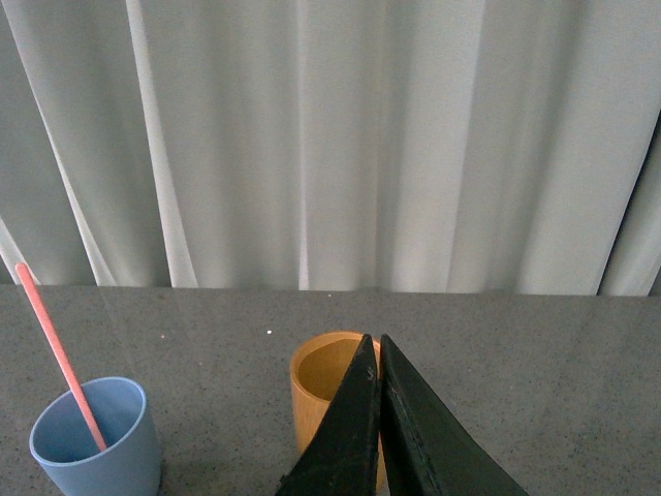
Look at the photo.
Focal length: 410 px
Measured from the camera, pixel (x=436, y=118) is 0.49m away.
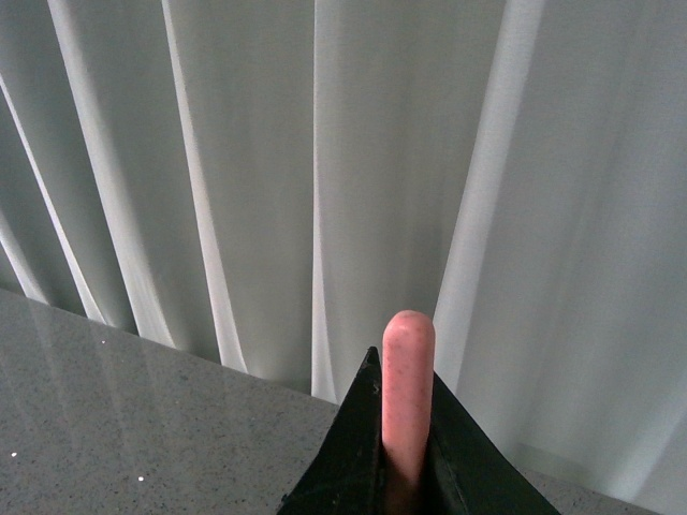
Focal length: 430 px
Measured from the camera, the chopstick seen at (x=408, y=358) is 0.07m away.
